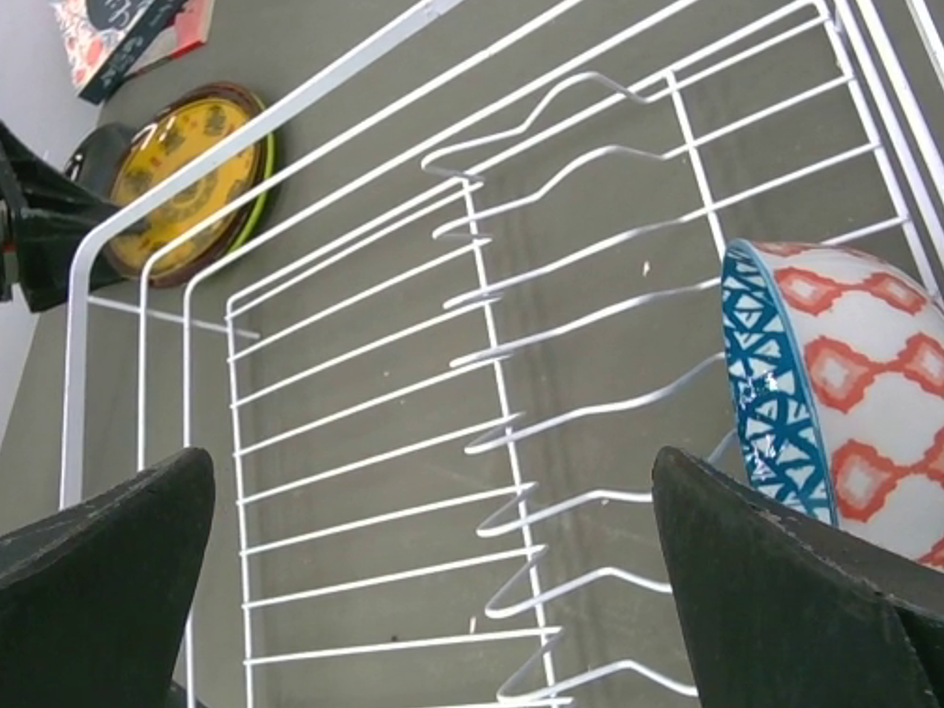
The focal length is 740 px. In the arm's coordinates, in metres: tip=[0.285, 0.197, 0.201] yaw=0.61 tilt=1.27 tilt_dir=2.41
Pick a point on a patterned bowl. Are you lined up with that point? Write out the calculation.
Patterned bowl: pixel (886, 418)
Going straight down, the gripper lands at: (710, 533)
Gap right in the image: about 0.076 m
Gap up in the image: about 0.011 m
Image right, in the arm's axes = (cos(yaw), sin(yaw)) = (cos(0.61), sin(0.61)) = (0.820, 0.573)
Image up, in the arm's axes = (-sin(yaw), cos(yaw)) = (-0.573, 0.820)
Move = gap right * image right + gap up * image up = 0.076 * (0.820, 0.573) + 0.011 * (-0.573, 0.820) = (0.056, 0.053) m
Goal = tip + move = (0.285, 0.197) + (0.056, 0.053) = (0.341, 0.250) m
Length of the move = sqrt(0.056^2 + 0.053^2) = 0.077 m
Lined up (within 0.02 m)? 0.077 >= 0.02, so no
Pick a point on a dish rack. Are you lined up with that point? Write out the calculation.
Dish rack: pixel (448, 409)
Going straight down, the gripper lands at: (710, 533)
Gap right in the image: about -0.128 m
Gap up in the image: about 0.070 m
Image right, in the arm's axes = (cos(yaw), sin(yaw)) = (cos(0.61), sin(0.61)) = (0.820, 0.573)
Image up, in the arm's axes = (-sin(yaw), cos(yaw)) = (-0.573, 0.820)
Move = gap right * image right + gap up * image up = -0.128 * (0.820, 0.573) + 0.070 * (-0.573, 0.820) = (-0.145, -0.016) m
Goal = tip + move = (0.285, 0.197) + (-0.145, -0.016) = (0.140, 0.181) m
Length of the move = sqrt((-0.145)^2 + (-0.016)^2) = 0.146 m
Lined up (within 0.02 m)? 0.146 >= 0.02, so no
